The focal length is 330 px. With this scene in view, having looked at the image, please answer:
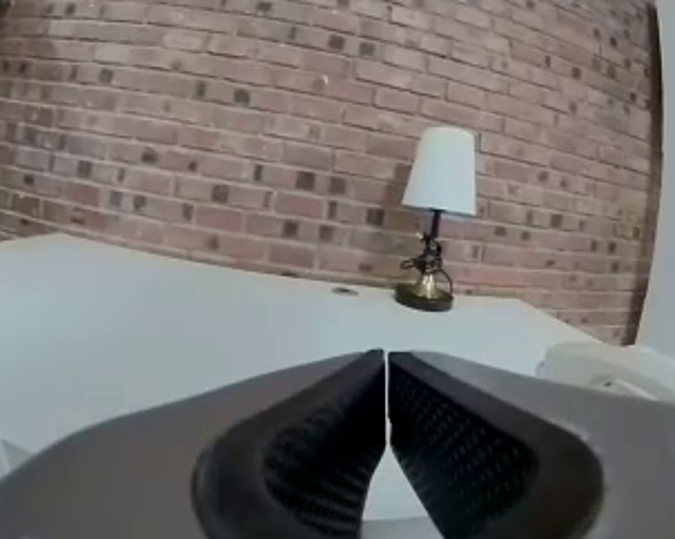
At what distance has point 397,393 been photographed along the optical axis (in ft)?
0.355

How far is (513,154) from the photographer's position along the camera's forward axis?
0.780 meters

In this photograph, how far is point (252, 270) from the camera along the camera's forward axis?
79.0 centimetres

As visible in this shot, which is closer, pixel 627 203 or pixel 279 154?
pixel 279 154

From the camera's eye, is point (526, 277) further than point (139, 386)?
Yes

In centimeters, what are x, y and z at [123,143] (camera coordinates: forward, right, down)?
(70.0, -51.5, -27.3)

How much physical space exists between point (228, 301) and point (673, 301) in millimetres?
1207

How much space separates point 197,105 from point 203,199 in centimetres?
21.9

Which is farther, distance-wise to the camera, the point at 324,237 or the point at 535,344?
the point at 324,237

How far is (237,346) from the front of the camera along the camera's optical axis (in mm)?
447

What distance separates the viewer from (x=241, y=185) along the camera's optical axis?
2.447 ft

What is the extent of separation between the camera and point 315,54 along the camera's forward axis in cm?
68.6

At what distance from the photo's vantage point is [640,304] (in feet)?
3.080

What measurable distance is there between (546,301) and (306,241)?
0.708 m

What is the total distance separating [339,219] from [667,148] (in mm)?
1086

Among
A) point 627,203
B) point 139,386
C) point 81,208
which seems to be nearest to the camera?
point 139,386

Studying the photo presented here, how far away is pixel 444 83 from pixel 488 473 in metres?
0.860

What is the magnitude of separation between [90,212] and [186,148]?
29.1cm

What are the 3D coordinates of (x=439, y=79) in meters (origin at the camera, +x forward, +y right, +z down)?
(0.719, 0.252, -0.471)

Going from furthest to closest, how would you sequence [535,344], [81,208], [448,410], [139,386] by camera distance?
[81,208] → [535,344] → [139,386] → [448,410]

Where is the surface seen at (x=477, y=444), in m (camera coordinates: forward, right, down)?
(0.073, 0.031, 0.042)

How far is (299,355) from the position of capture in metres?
0.450

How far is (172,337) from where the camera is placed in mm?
432
